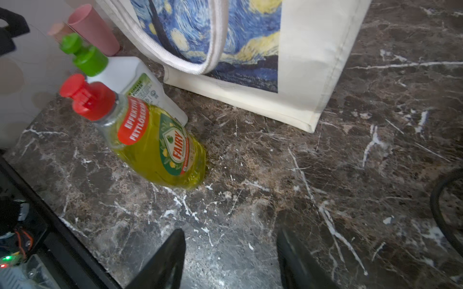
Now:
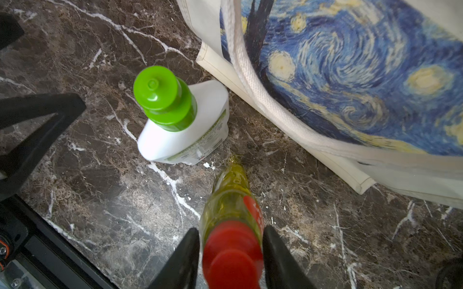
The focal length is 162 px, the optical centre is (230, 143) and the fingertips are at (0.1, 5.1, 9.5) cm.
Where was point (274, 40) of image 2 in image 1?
[167, 25]
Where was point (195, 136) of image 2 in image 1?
[117, 85]
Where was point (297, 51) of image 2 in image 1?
[177, 23]
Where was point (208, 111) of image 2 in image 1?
[121, 67]
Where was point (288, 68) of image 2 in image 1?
[182, 38]
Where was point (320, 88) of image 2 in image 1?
[199, 38]
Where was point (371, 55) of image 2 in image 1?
out of view
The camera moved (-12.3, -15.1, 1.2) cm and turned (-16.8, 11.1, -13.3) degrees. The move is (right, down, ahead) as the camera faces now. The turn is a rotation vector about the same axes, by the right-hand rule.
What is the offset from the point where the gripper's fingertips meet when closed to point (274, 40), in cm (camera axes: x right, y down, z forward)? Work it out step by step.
Same point in image 1: (167, 25)
Lens distortion: small
Corrected for the turn = (167, 25) rotated by (16.8, -11.1, 13.3) degrees = (146, -117)
Shift in y = -117 − 40 = -157 px
Pixels from centre = -117 − 143 = -260 px
Depth = (focal length × move down − pixels from centre × move ahead) ÷ shift = (162 × (-15.1) − (-260) × 1.2) ÷ (-157) = (-2446.2 − (-312)) ÷ (-157) = -2134.2 ÷ (-157) = 13.6 cm
Right of the camera ≈ 3.7 cm
Down from the camera ≈ -8.1 cm
Offset = (right, down, depth) − fingertips = (3.7, -8.1, 13.6) − (0.1, 5.1, 9.5) = (3.6, -13.2, 4.1) cm
Between the fingers? no
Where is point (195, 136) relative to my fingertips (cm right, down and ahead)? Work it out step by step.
Same point in image 1: (117, 85)
Lens distortion: small
Corrected for the turn = (117, 85) rotated by (16.8, -11.1, 13.3) degrees = (59, -39)
Shift in y = -39 − 136 = -175 px
Pixels from centre = -39 − 143 = -182 px
Depth = (focal length × move down − pixels from centre × move ahead) ÷ shift = (162 × (-15.1) − (-182) × 1.2) ÷ (-175) = (-2446.2 − (-218.4)) ÷ (-175) = -2227.8 ÷ (-175) = 12.7 cm
Right of the camera = (x − centre x) × depth ÷ focal length = (195 − 230) × 12.7 ÷ 162 = -2.7 cm
Down from the camera = (y − centre y) × depth ÷ focal length = (136 − 143) × 12.7 ÷ 162 = -0.5 cm
Offset = (right, down, depth) − fingertips = (-2.7, -0.5, 12.7) − (0.1, 5.1, 9.5) = (-2.8, -5.6, 3.2) cm
Between the fingers? no
